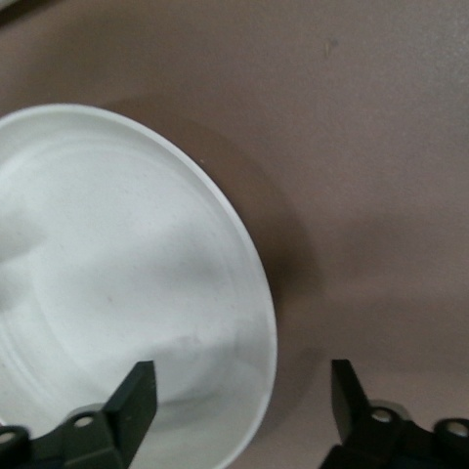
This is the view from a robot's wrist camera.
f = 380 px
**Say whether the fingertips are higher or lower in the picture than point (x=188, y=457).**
higher

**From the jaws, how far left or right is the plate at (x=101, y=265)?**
77 mm left

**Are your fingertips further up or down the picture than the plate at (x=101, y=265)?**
down

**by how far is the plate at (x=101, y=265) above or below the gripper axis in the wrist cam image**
40 mm up

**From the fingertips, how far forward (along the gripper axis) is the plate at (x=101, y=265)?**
41 mm

